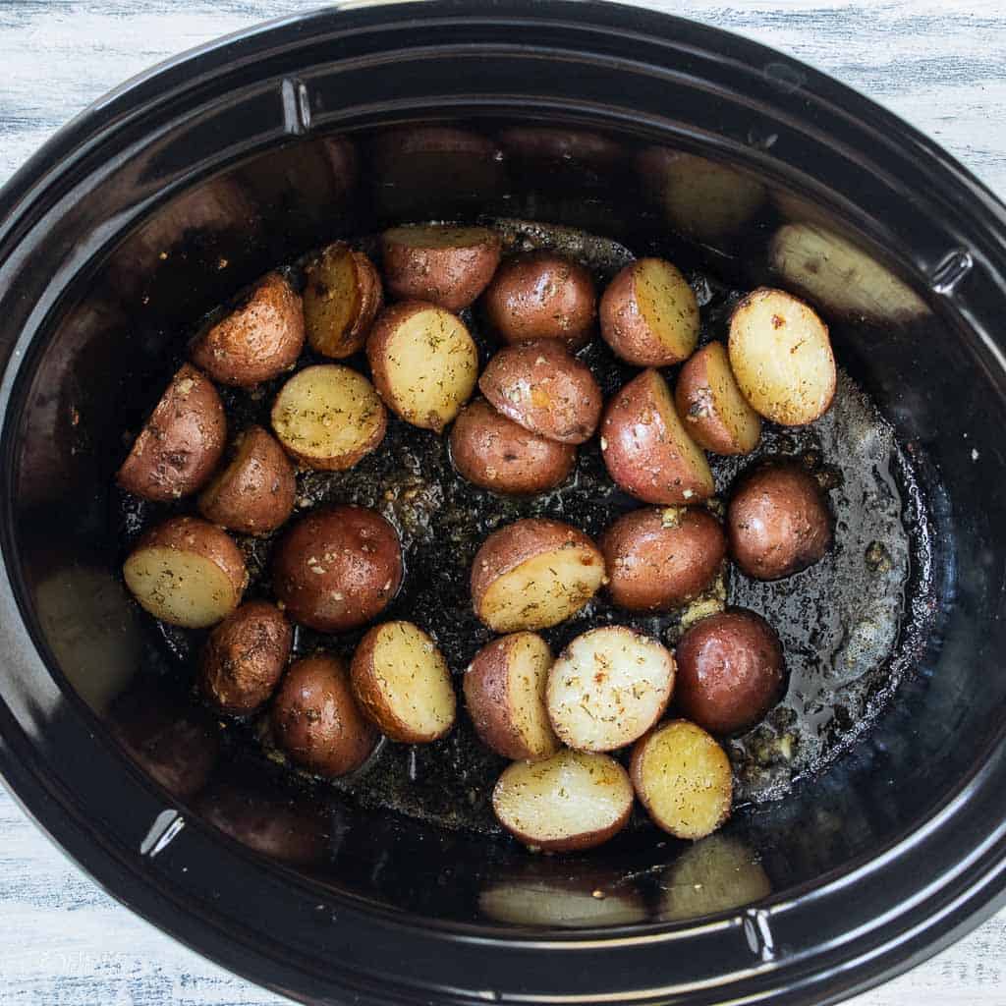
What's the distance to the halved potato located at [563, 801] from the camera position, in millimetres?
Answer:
About 605 millimetres
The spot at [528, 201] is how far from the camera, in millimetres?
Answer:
About 625 millimetres
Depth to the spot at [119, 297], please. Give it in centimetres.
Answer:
About 57.5 centimetres
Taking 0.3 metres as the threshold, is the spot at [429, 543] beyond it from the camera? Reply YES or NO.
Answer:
YES
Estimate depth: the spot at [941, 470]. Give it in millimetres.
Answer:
About 624 millimetres
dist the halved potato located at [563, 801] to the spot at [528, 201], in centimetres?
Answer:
About 21.9 centimetres
